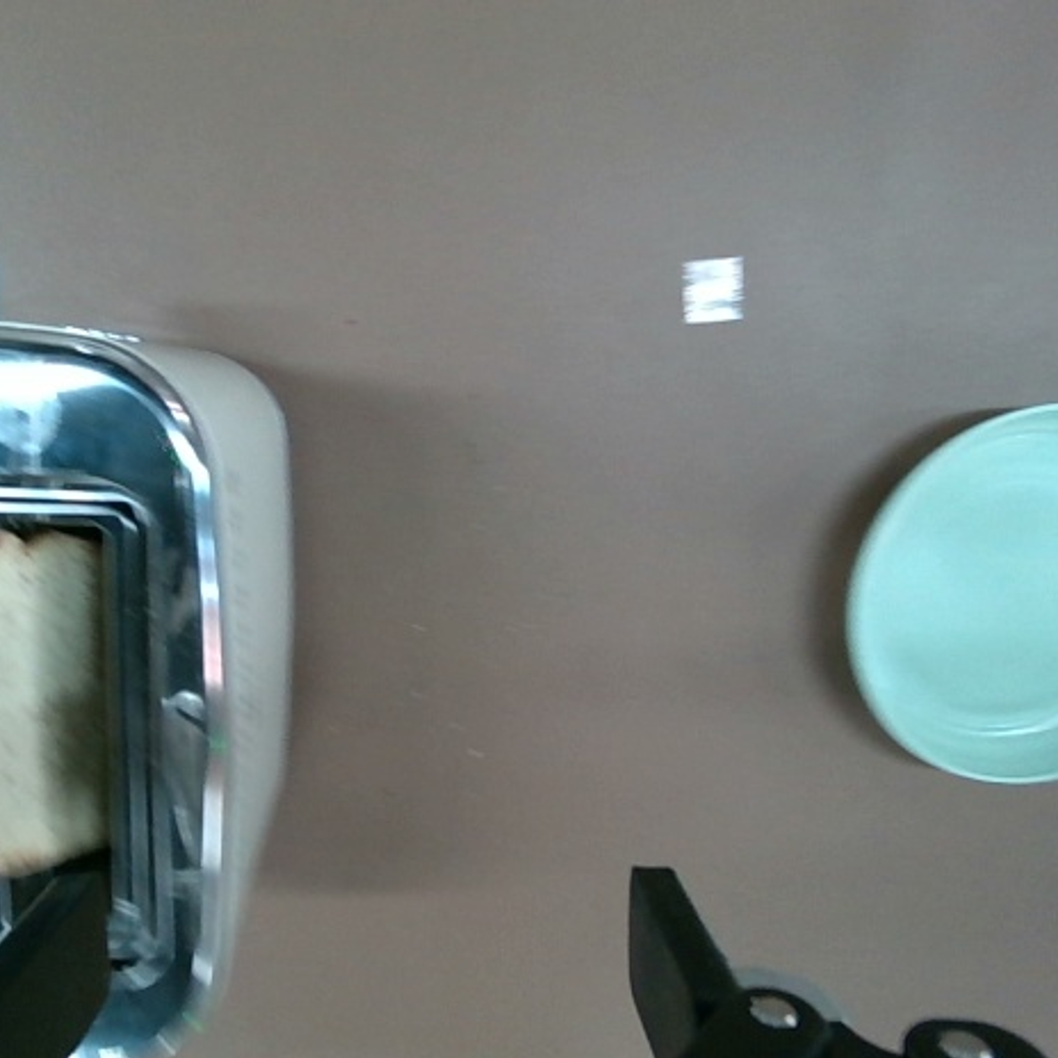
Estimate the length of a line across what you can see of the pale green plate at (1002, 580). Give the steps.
Physical size ≈ 19.4 cm
Opposite edges: (999, 418), (999, 780)
Size in pixels = 780 − 418 = 362 px
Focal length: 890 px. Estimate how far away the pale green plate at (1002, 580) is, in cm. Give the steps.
Distance = focal length × physical size ÷ size in pixels = 890 × 19.4 ÷ 362 = 47.7 cm
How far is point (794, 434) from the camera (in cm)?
44.7
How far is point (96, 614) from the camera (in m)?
0.28
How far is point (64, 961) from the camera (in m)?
0.13
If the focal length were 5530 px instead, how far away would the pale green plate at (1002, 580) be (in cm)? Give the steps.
Distance = focal length × physical size ÷ size in pixels = 5530 × 19.4 ÷ 362 = 296.4 cm
